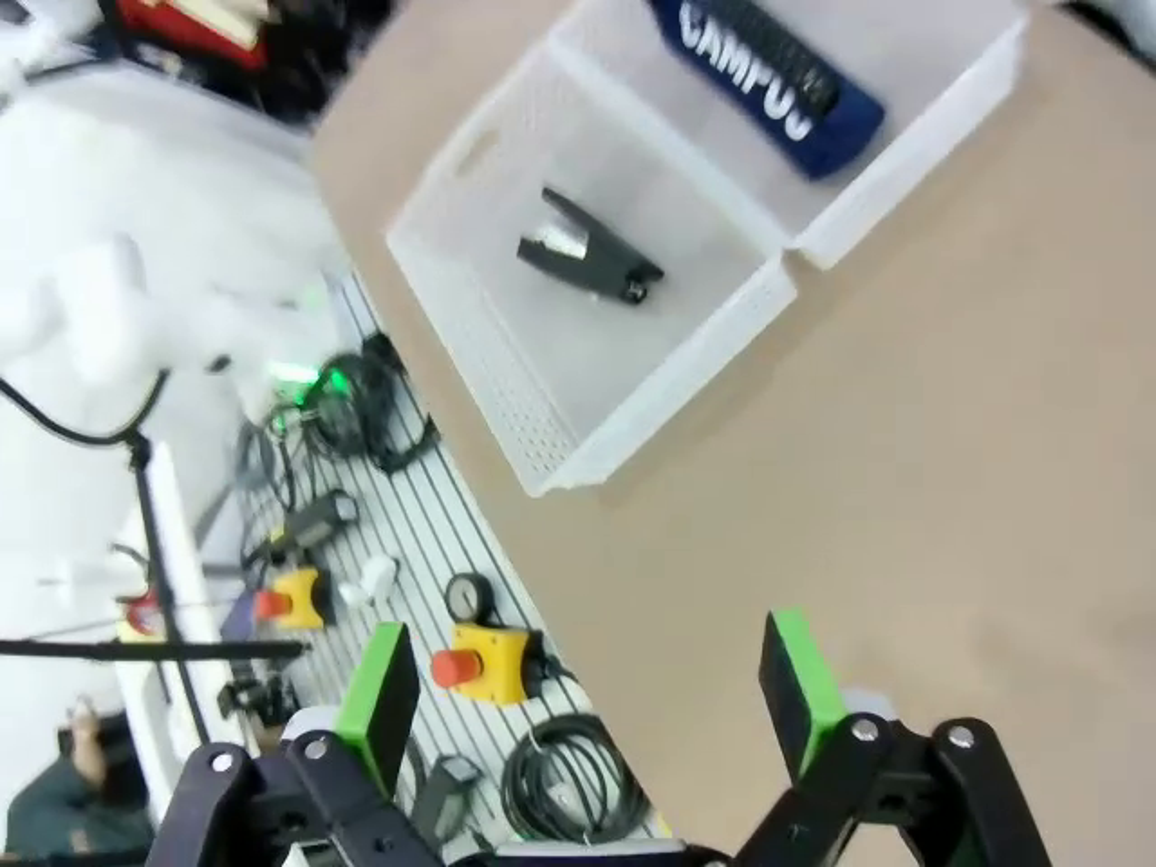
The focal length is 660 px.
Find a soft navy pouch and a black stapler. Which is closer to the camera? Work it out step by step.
Soft navy pouch: at (820, 143), depth ≈ 35.4 cm
Black stapler: at (591, 261), depth ≈ 46.0 cm
Comparison: 35.4 < 46.0
Answer: soft navy pouch
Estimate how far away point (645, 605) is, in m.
0.440
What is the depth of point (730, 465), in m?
0.415
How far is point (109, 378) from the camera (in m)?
0.651
